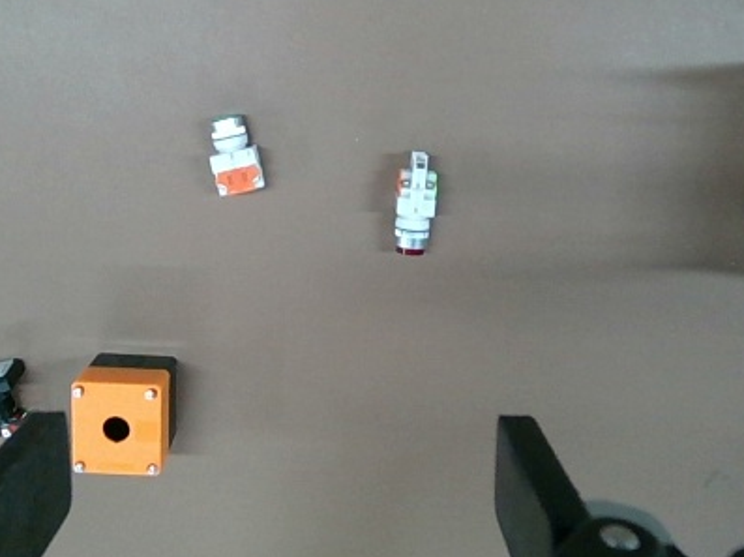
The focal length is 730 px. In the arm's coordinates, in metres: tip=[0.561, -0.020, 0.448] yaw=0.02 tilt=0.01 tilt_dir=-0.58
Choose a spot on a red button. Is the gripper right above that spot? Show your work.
Red button: at (416, 205)
Where the gripper would land: (312, 206)
Error right in the picture ≈ 0.084 m
Error up in the picture ≈ 0.004 m
Picture right, in the arm's axes = (cos(yaw), sin(yaw)) = (cos(0.02), sin(0.02)) = (1.000, 0.020)
Picture up, in the arm's axes = (-sin(yaw), cos(yaw)) = (-0.020, 1.000)
Move = error right × picture right + error up × picture up = 0.084 × (1.000, 0.020) + 0.004 × (-0.020, 1.000) = (0.084, 0.006) m
New position = tip + move = (0.561, -0.020) + (0.084, 0.006) = (0.645, -0.014) m
Length of the move = √(0.084² + 0.006²) = 0.084 m
Lined up (within 0.02 m)? 0.084 ≥ 0.02, so no
